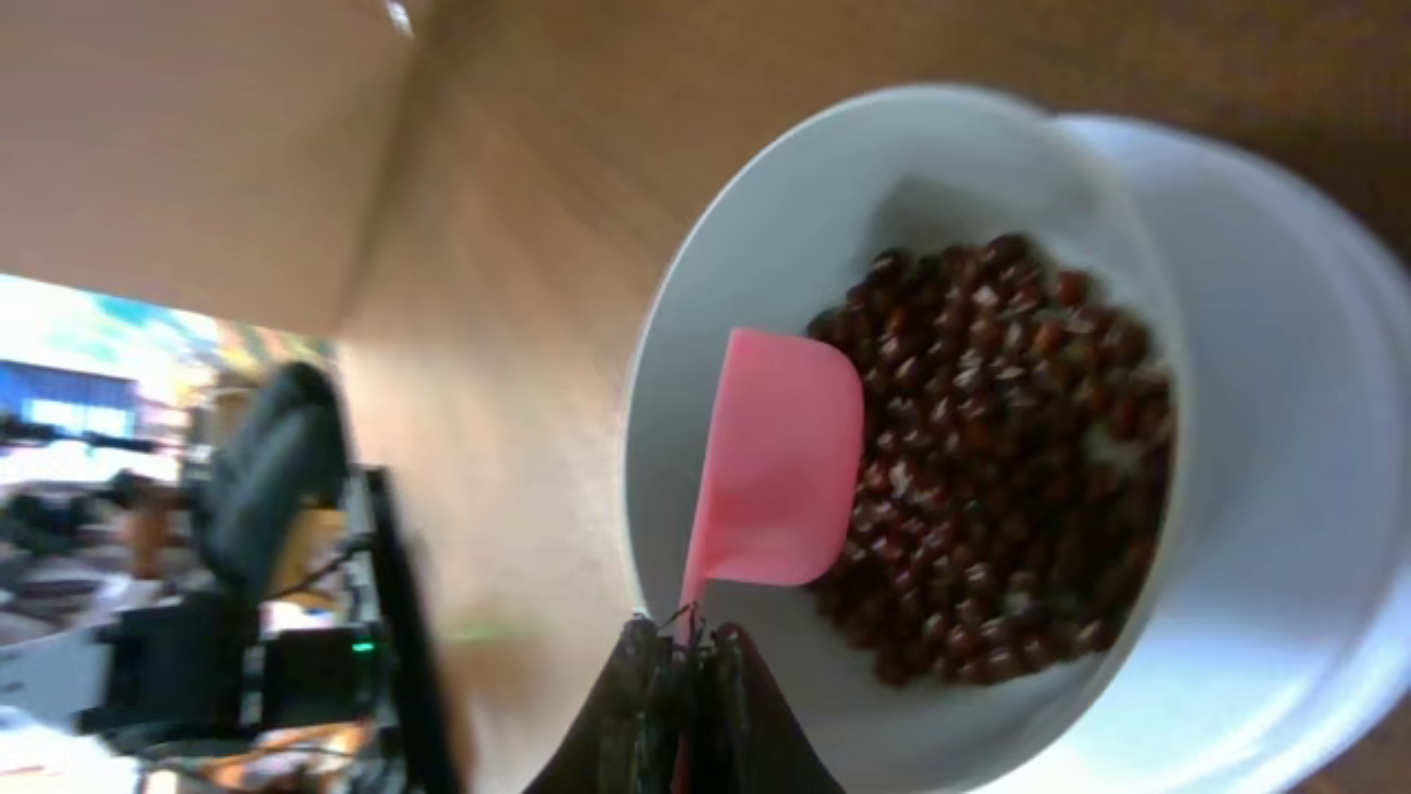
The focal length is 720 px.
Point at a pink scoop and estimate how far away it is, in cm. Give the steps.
Pixel: (785, 417)
Edge pixels: (760, 583), (803, 337)
Size in pixels = √((803 − 760)² + (583 − 337)²) = 250 px
True size ≈ 4.3 cm
Distance from the camera = focal length × true size / size in pixels = 720 × 4.3 / 250 = 12.4 cm
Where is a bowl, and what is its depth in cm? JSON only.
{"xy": [929, 166], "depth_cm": 13.7}
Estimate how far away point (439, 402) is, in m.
0.553
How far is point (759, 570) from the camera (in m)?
0.120
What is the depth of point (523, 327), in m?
0.448
